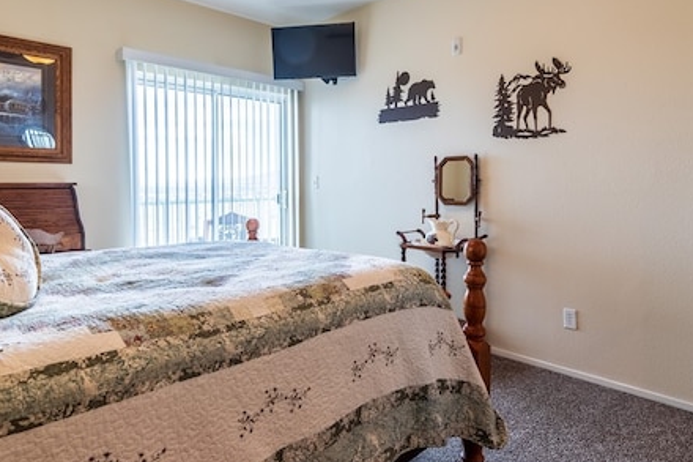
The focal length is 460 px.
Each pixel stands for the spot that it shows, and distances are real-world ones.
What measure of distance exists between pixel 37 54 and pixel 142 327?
2826mm

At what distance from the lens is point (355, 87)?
13.1 feet

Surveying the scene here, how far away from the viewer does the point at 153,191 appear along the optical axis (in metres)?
3.59

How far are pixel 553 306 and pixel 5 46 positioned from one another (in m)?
3.79

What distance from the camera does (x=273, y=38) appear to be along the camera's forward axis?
4.07 metres

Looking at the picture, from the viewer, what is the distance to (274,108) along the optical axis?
4355mm

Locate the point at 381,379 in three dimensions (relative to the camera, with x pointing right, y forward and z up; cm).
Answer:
(11, 151, -46)

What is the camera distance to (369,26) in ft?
12.5

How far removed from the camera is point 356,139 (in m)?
4.01

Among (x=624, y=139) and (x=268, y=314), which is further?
(x=624, y=139)

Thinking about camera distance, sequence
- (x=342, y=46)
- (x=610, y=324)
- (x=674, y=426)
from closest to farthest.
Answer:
(x=674, y=426) → (x=610, y=324) → (x=342, y=46)

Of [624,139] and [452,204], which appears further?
[452,204]

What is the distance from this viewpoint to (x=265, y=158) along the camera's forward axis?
4297mm

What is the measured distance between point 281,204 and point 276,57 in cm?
136

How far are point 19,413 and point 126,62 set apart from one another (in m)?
3.17

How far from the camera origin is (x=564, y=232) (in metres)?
2.82

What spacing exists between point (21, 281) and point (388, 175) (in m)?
2.90

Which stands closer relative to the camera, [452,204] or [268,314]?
[268,314]

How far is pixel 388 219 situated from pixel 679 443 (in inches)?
89.9

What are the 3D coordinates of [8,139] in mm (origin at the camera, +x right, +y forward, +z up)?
(-2139, 2920, 586)

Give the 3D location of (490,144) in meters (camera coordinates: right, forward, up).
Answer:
(0.98, 3.12, 0.60)

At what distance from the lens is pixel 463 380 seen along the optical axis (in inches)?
69.3

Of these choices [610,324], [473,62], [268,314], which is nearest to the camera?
[268,314]
